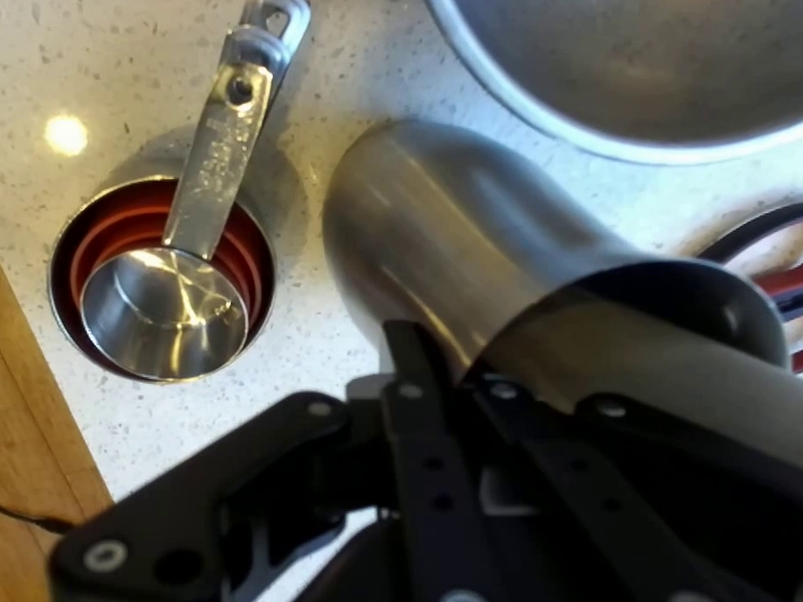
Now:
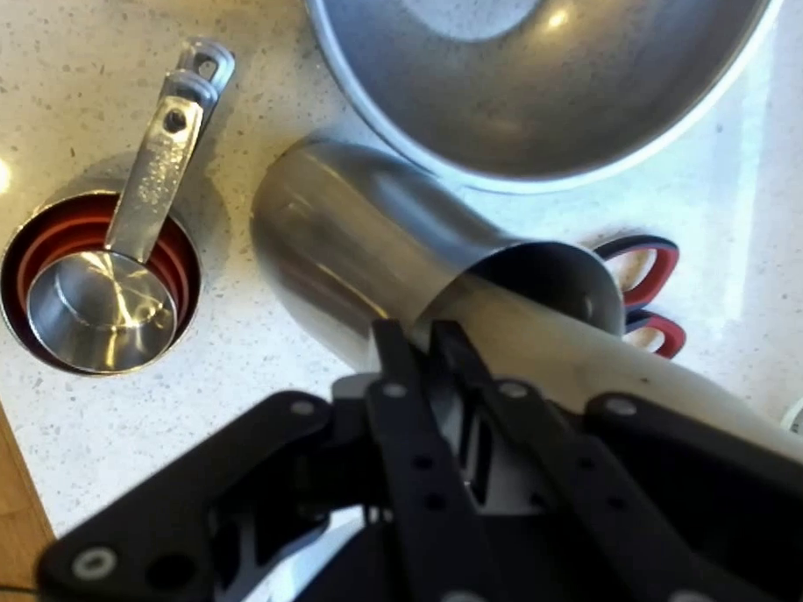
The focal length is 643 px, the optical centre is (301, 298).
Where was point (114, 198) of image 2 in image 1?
[173, 185]
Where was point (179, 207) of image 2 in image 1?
[248, 187]
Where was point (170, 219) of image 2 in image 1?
[237, 206]
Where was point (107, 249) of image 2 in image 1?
[166, 244]
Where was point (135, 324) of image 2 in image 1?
[201, 322]
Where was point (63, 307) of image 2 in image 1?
[124, 304]
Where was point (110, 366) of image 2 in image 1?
[175, 372]
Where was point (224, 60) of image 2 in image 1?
[297, 9]
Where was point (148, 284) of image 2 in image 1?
[214, 281]
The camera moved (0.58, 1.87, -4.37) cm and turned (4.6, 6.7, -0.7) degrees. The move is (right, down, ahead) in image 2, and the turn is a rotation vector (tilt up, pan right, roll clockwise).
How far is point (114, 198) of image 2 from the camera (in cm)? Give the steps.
Match in image 1: (173, 185)
Lens distortion: small
Without the rotation = (173, 185) rotated by (-4.6, -6.7, 0.7) degrees = (96, 233)
Parallax in y = 233 - 198 = 35 px
Pixels from centre = 233 - 298 = -65 px
Depth = (focal length * move down - pixels from centre * move ahead) / parallax = (643 * 1.87 - (-65) * (-4.37)) / 35 = (1202.41 - 284.05) / 35 = 918.36 / 35 = 26.2 cm
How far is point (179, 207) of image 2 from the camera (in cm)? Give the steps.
Match in image 1: (248, 187)
Lens distortion: small
Without the rotation = (248, 187) rotated by (-4.6, -6.7, 0.7) degrees = (173, 237)
Parallax in y = 237 - 207 = 30 px
Pixels from centre = 237 - 298 = -61 px
Depth = (focal length * move down - pixels from centre * move ahead) / parallax = (643 * 1.87 - (-61) * (-4.37)) / 30 = (1202.41 - 266.57) / 30 = 935.84 / 30 = 31.2 cm
